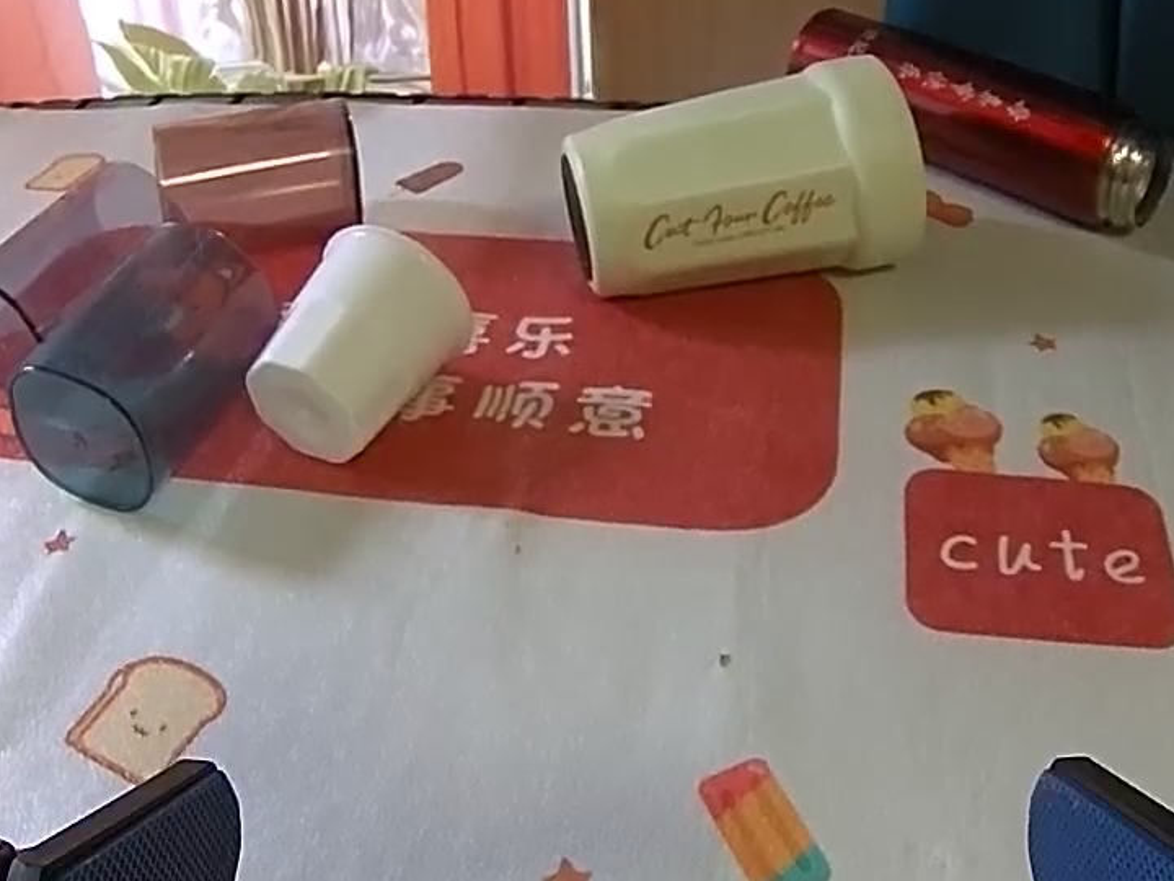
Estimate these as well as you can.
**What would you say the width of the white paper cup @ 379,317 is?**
~53 millimeters

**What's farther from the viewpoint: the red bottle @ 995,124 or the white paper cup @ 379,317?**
The red bottle

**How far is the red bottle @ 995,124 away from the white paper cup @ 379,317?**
~304 millimeters

